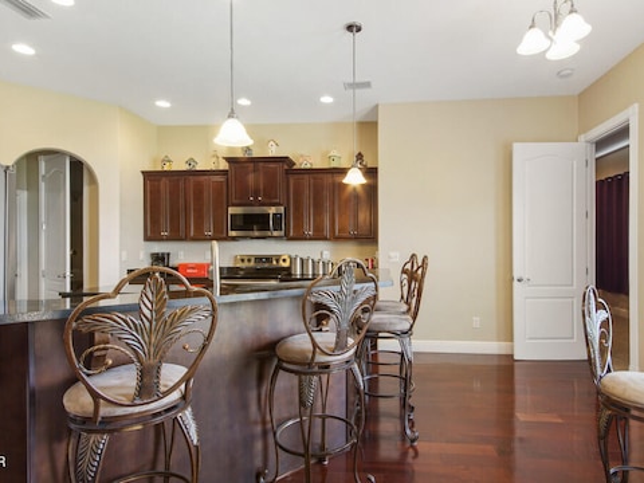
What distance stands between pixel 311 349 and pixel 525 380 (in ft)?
8.49

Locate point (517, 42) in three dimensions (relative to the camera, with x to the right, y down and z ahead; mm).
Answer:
(1631, -1661, 3072)

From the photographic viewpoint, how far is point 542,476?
2.01 meters

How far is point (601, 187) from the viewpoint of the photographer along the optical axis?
20.0 feet

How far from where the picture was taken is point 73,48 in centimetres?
352

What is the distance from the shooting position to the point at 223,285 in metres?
2.78

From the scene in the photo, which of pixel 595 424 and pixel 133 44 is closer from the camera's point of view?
pixel 595 424

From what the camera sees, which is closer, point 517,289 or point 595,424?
point 595,424

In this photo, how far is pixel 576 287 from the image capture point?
154 inches

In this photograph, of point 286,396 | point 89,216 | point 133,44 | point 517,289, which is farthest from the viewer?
point 89,216

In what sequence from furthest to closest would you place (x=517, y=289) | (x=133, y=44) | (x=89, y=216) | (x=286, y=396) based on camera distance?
(x=89, y=216) > (x=517, y=289) > (x=133, y=44) > (x=286, y=396)

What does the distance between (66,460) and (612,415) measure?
213 cm

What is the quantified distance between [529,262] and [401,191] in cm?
161

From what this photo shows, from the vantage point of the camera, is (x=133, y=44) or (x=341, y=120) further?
(x=341, y=120)

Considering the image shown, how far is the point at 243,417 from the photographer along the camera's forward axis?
1946mm

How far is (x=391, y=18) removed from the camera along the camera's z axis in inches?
112

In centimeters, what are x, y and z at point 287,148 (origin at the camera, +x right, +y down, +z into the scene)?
(-46, -132, 548)

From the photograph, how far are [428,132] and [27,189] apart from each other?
5060mm

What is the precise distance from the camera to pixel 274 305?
2.10 meters

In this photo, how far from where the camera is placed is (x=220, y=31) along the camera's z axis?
314 cm

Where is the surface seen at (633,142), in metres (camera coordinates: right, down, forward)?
(2.69, -0.85, 3.09)

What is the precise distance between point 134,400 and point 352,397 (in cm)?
153

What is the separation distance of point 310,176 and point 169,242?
2253 millimetres
